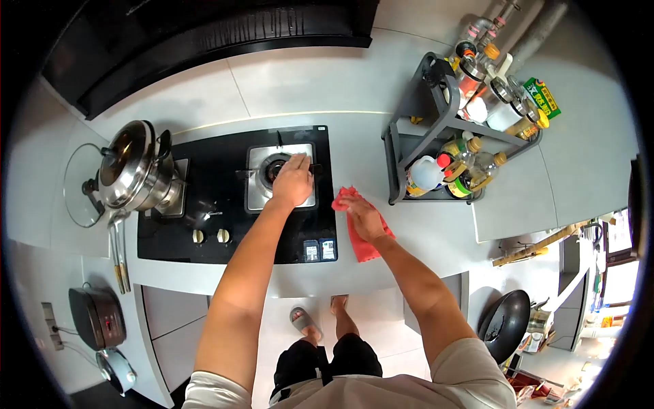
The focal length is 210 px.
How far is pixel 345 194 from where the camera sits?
595 mm

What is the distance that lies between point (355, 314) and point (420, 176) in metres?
1.132

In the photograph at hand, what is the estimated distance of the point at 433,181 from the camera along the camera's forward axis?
491 mm

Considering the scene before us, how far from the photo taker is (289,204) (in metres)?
0.439

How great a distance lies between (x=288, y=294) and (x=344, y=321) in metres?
0.528

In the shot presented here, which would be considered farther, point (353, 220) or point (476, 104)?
point (353, 220)

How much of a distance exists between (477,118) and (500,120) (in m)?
0.059

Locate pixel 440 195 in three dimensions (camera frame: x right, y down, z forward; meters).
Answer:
(0.392, -0.039, 0.636)

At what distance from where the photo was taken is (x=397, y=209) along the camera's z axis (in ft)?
2.038

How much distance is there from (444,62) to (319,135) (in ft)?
1.518

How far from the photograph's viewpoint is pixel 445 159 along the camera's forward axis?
41.9 centimetres

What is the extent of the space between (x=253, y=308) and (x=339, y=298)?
3.335ft

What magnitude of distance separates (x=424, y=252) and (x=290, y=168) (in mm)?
474

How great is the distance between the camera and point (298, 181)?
47.0 centimetres

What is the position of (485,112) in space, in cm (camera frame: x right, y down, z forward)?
(33.9, -20.0, 31.2)

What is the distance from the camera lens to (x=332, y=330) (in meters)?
1.172

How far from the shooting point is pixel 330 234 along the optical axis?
0.585 metres

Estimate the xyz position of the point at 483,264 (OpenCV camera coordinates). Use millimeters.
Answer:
(581, 213, 585)

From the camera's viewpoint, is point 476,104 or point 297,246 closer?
point 476,104

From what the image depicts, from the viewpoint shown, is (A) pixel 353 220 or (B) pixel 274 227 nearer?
(B) pixel 274 227

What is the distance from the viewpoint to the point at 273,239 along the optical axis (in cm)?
37.6
